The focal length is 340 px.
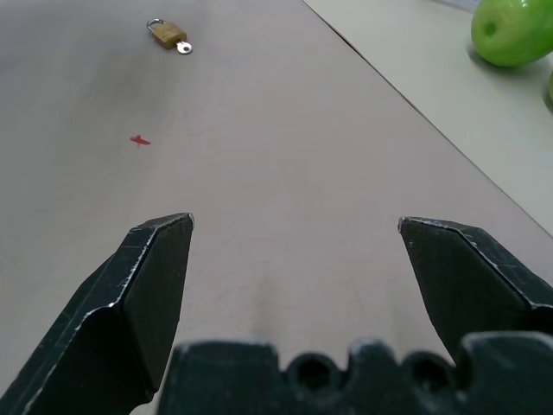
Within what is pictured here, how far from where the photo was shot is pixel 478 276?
0.223ft

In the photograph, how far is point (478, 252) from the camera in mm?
68

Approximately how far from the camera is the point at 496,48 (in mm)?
284

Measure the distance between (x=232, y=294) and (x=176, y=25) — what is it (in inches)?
10.12

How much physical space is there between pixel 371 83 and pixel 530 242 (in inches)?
6.58

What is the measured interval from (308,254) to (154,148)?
124 millimetres

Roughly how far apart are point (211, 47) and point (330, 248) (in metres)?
0.21

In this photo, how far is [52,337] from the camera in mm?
53

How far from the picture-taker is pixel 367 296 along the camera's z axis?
17.8 cm

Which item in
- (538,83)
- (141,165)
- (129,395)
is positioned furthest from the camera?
(538,83)

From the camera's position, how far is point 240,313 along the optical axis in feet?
0.56

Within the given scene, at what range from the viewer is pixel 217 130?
0.24 metres

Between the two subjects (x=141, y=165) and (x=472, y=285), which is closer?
(x=472, y=285)

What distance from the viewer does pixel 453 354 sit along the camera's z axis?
0.07m

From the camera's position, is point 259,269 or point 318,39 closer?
point 259,269

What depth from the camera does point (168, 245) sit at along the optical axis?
3.14 inches

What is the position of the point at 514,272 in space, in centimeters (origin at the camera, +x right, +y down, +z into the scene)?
(4.5, 1.3, 6.3)

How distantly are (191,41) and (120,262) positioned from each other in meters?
0.28

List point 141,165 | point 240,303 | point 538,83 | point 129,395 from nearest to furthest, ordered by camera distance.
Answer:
point 129,395 → point 240,303 → point 141,165 → point 538,83

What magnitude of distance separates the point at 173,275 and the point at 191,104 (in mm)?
197

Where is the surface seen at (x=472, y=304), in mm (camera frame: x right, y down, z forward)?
(41, 21, 70)

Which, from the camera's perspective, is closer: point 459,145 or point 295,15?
point 459,145

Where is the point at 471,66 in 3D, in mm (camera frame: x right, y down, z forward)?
(178, -127, 308)
